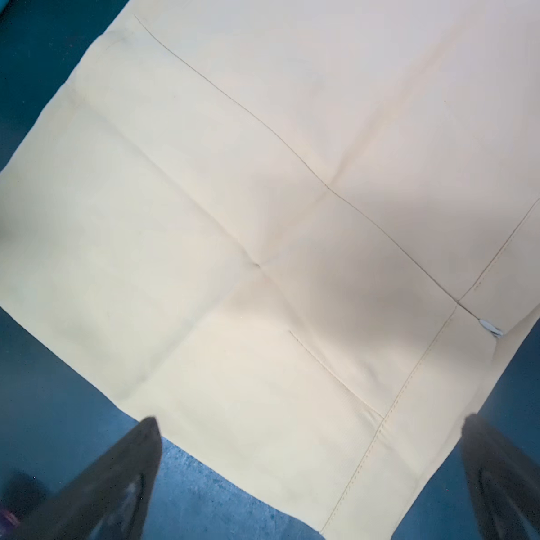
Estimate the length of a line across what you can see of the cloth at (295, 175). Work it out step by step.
True size ~ 41.1 cm
Endpoints: (106, 31), (518, 346)
Size in pixels = sqrt((518 - 106)**2 + (346 - 31)**2) = 519 px
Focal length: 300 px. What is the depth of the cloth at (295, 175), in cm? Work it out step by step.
Depth = focal length * true size / size in pixels = 300 * 41.1 / 519 = 23.8 cm
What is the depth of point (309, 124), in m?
0.236
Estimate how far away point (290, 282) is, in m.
0.222
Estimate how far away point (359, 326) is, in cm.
21.4
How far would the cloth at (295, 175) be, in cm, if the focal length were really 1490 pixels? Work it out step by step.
Depth = focal length * true size / size in pixels = 1490 * 41.1 / 519 = 118.0 cm
